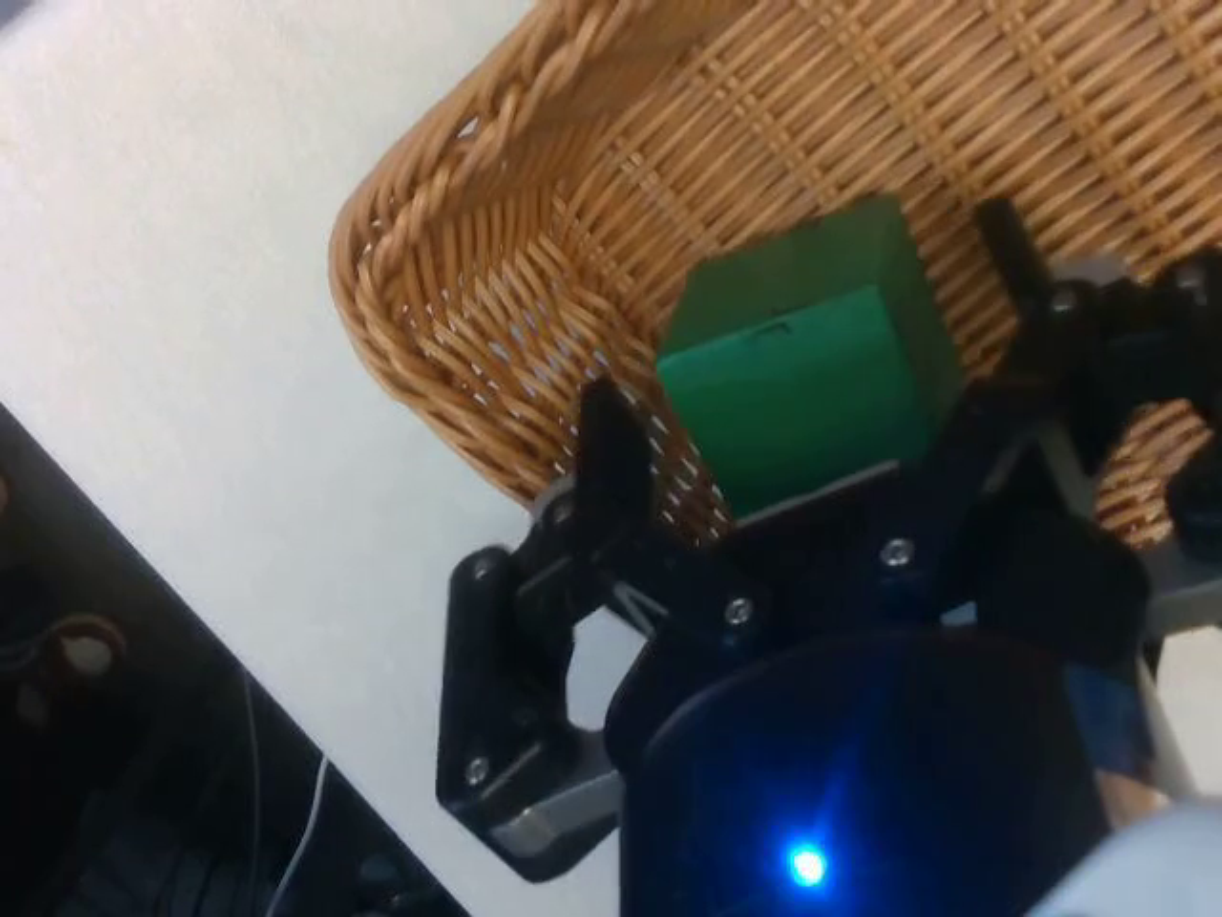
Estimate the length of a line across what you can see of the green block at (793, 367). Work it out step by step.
Physical size: about 6.4 cm
Endpoints: (678, 412), (936, 312)
Apparent size = sqrt((936 - 678)^2 + (412 - 312)^2) = 277 px
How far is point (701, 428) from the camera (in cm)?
25.1
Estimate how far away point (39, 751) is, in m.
1.73
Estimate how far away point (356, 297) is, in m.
0.25
